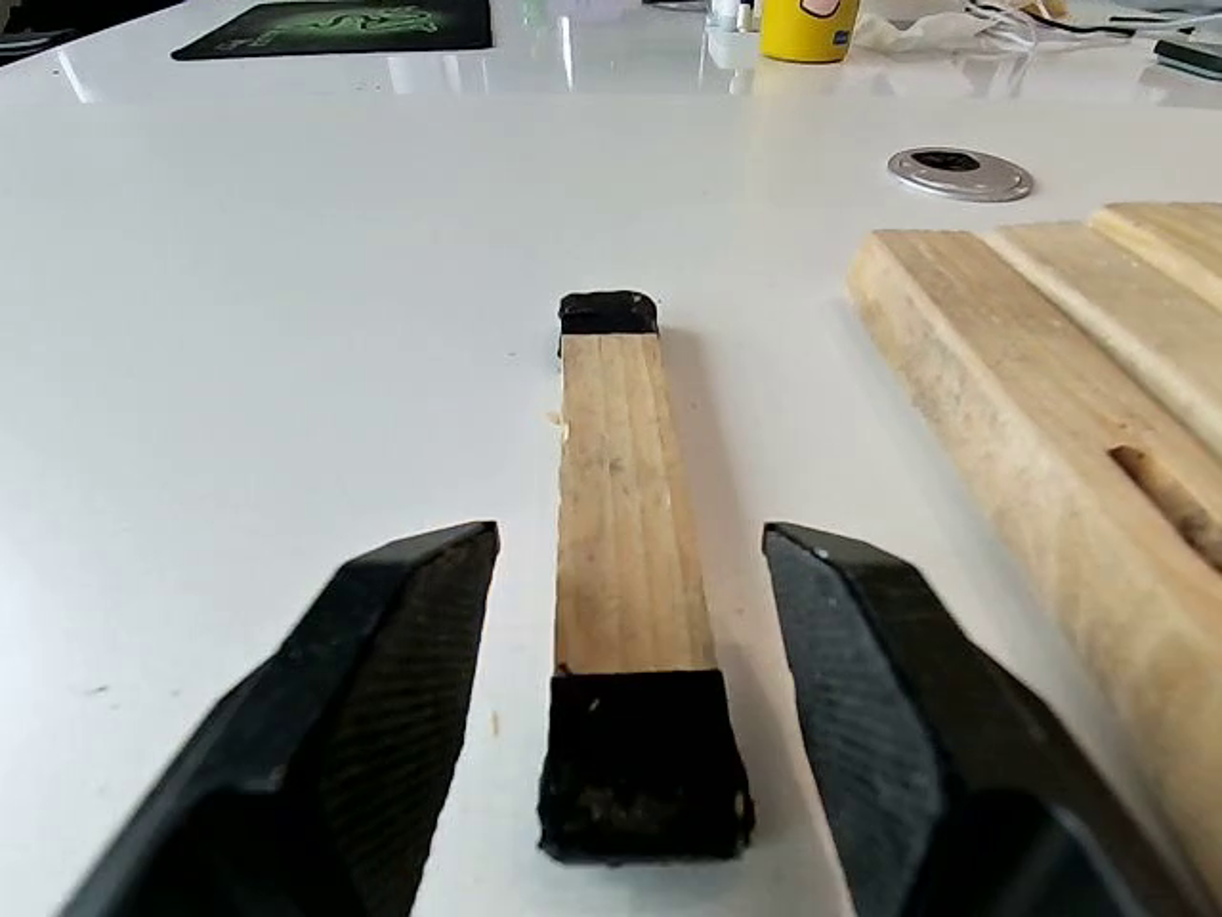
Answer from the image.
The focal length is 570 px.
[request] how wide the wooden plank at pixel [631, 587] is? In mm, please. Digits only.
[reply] 26
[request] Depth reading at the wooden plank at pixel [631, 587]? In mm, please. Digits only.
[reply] 103
